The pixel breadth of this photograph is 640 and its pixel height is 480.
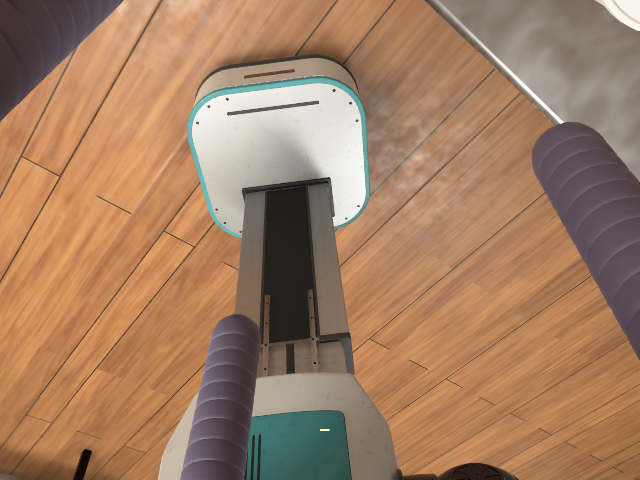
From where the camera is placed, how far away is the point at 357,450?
0.637 m

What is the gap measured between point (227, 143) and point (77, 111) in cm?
55.5

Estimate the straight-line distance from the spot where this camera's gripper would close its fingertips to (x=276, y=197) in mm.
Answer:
1340

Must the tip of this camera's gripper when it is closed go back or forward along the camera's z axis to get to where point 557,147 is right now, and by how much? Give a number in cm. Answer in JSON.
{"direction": "back", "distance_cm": 2.1}

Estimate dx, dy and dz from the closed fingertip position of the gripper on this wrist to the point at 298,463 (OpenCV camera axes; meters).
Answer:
(-0.022, 0.289, 0.477)

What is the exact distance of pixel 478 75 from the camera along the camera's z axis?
1615 millimetres

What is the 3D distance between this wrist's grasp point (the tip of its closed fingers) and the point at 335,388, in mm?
611

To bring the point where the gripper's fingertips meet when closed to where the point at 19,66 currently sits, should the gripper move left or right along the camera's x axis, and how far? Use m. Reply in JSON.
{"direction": "left", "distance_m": 0.034}

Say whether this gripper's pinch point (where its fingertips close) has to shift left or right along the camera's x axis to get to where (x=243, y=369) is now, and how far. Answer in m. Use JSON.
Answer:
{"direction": "left", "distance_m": 0.019}

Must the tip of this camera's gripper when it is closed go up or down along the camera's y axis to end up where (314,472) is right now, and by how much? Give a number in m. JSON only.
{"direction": "down", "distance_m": 0.296}

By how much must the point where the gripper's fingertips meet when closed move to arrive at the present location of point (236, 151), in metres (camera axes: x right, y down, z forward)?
(-0.231, -0.231, 1.300)

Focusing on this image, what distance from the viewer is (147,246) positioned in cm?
194.5

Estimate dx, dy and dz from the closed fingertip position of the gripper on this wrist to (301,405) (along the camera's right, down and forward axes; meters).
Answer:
(-0.020, 0.240, 0.543)

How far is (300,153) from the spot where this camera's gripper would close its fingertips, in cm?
133.7

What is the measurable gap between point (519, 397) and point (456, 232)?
1226mm

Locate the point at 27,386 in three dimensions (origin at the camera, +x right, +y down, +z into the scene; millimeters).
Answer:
(-1375, 689, 2399)

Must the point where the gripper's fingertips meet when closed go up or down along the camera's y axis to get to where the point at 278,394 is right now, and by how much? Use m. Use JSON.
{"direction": "down", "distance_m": 0.230}

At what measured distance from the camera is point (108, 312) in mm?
2142

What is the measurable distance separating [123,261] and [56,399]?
0.988 m

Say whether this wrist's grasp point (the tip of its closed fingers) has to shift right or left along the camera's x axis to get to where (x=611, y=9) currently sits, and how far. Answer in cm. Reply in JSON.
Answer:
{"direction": "right", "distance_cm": 26.8}
